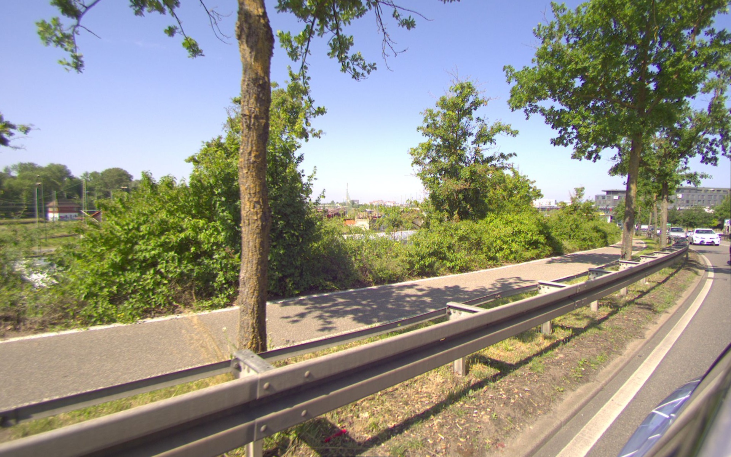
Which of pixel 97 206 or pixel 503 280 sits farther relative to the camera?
pixel 503 280

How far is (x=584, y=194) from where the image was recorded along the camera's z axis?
3666 cm

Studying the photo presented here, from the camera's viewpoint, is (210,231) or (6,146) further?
(6,146)

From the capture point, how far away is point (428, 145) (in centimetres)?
1531

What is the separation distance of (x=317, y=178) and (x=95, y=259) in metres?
3.87

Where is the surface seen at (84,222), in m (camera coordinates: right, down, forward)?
(-3.95, -0.01, 5.41)

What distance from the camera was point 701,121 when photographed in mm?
16365

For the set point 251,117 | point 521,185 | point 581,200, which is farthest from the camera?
point 581,200

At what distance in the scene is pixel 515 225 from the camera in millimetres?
13269

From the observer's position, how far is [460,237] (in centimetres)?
1075

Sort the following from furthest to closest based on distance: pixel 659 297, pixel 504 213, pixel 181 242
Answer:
pixel 504 213 → pixel 659 297 → pixel 181 242

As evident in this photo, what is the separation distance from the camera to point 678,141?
1823cm

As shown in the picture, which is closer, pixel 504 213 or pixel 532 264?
pixel 532 264

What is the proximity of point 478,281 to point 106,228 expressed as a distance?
7112 mm

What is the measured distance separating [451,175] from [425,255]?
6738 millimetres

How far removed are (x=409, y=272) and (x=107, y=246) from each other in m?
5.79

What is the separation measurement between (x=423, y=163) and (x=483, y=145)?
259 cm

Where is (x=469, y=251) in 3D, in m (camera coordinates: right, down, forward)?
(3.10, 0.76, 10.78)

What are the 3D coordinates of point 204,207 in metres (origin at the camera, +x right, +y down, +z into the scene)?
(-2.67, -0.27, 6.44)

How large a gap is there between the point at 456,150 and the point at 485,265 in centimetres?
545

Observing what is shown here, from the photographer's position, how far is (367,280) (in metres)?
7.56

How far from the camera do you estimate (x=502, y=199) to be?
1896 cm

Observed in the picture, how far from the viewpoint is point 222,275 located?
548cm
